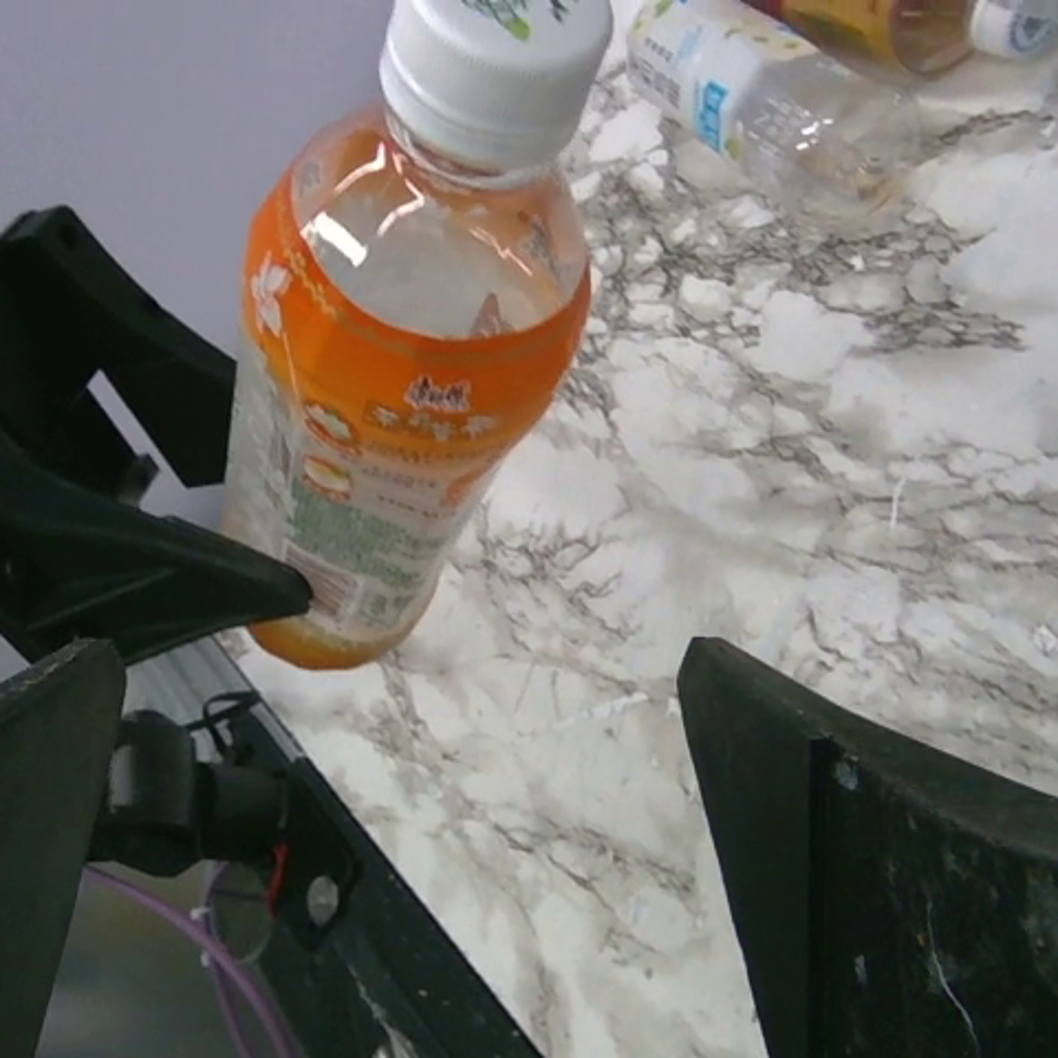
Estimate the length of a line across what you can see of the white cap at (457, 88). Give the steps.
Real size: about 3.0 cm
Opposite edges: (382, 88), (589, 88)
Size in pixels = 589 - 382 = 207 px
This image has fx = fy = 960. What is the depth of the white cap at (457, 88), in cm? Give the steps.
Distance = focal length * real size / size in pixels = 960 * 3.0 / 207 = 13.9 cm
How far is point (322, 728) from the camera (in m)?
0.655
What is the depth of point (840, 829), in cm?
9.2
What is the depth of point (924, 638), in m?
0.373
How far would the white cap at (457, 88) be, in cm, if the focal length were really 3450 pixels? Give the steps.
Distance = focal length * real size / size in pixels = 3450 * 3.0 / 207 = 50.0 cm
